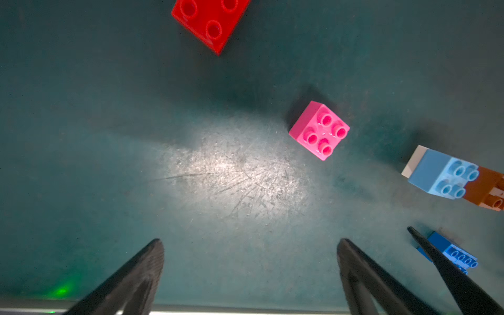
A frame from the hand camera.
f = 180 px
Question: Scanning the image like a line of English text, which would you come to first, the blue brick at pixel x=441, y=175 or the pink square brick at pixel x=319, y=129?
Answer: the pink square brick

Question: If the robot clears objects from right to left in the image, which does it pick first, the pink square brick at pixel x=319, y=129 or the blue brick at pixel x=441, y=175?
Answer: the blue brick

